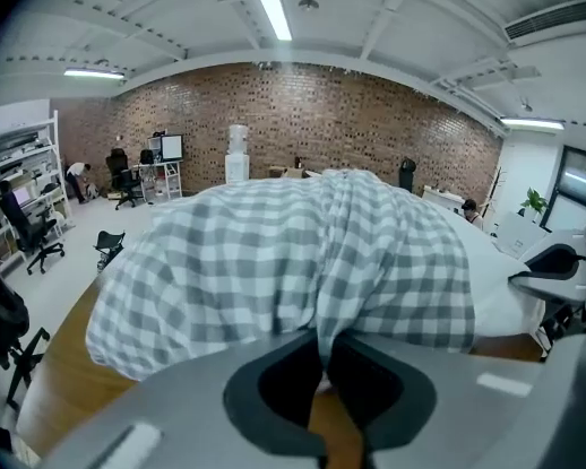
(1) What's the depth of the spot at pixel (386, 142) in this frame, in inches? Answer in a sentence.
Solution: From the viewpoint of this photo, the spot at pixel (386, 142) is 100.6 in away.
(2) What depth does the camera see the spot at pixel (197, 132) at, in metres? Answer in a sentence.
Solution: From the lens, the spot at pixel (197, 132) is about 2.748 m away.
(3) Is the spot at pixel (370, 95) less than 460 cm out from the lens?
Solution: yep
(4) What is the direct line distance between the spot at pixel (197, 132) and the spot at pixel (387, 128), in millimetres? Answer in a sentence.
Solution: Measured point to point, the spot at pixel (197, 132) and the spot at pixel (387, 128) are 3338 mm apart.
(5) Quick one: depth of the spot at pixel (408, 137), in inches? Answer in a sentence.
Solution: The spot at pixel (408, 137) lies at roughly 96.4 in from the camera.
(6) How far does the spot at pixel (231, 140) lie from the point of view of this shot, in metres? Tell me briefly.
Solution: The depth of the spot at pixel (231, 140) is 2.492 m.
